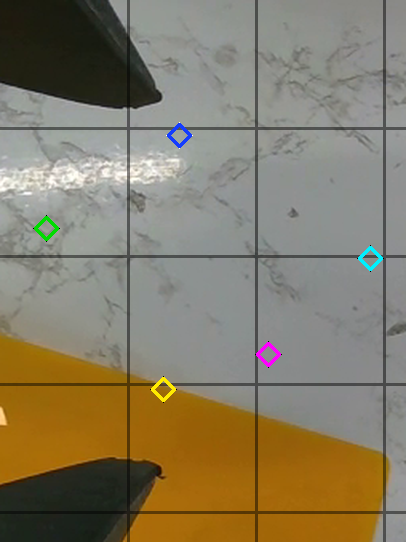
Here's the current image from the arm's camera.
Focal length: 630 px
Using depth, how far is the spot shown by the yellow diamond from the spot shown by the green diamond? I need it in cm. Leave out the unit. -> 10.4
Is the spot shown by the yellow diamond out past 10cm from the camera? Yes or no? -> Yes.
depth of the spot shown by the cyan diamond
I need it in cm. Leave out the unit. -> 32.2
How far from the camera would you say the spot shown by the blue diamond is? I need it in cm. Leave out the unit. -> 33.8
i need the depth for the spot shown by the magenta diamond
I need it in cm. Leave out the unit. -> 31.4
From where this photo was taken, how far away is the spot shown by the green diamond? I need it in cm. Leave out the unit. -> 33.0
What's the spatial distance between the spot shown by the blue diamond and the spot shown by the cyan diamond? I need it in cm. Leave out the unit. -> 12.0
